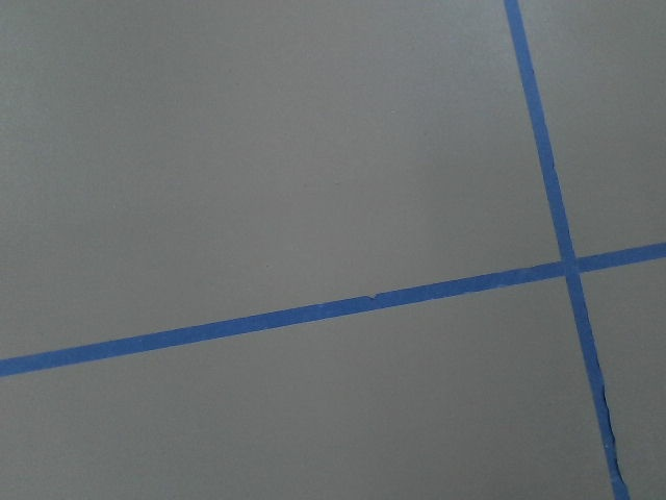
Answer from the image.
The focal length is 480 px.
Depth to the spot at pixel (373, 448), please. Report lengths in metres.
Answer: Around 0.301 m
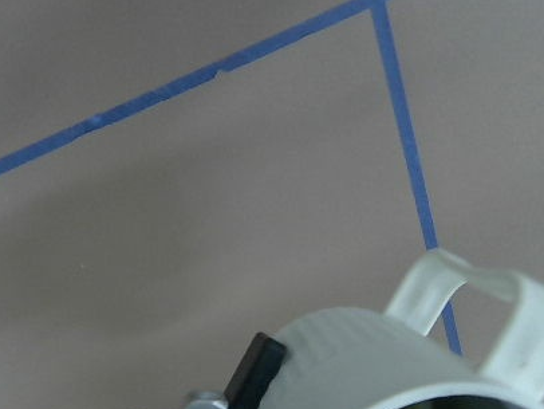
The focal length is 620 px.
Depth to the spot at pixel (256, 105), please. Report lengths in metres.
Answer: Around 0.406 m
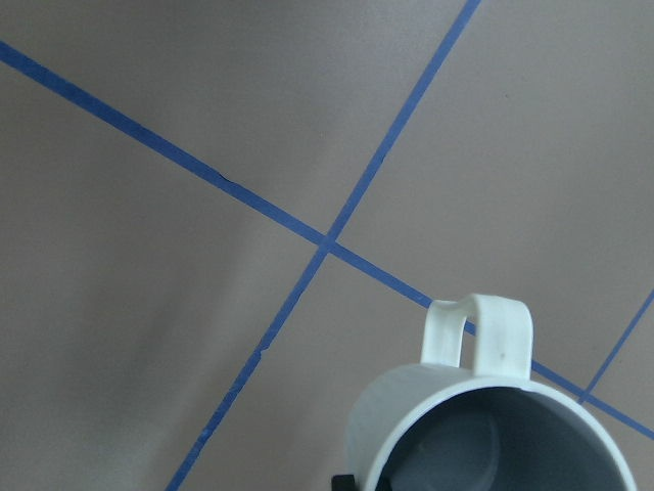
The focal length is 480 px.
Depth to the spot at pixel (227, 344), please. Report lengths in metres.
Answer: Around 0.375 m
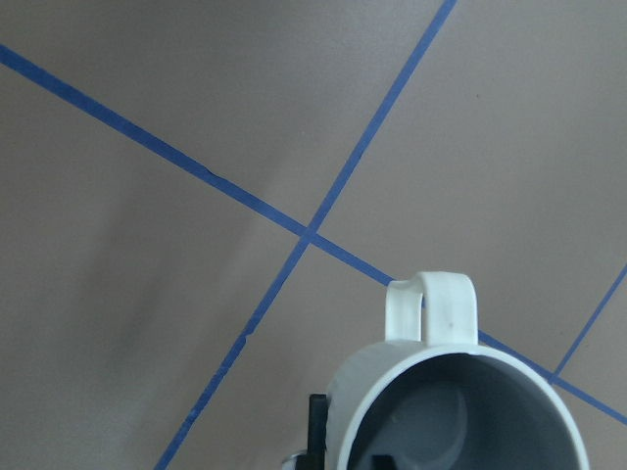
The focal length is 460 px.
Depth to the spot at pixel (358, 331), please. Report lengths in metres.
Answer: Around 0.434 m
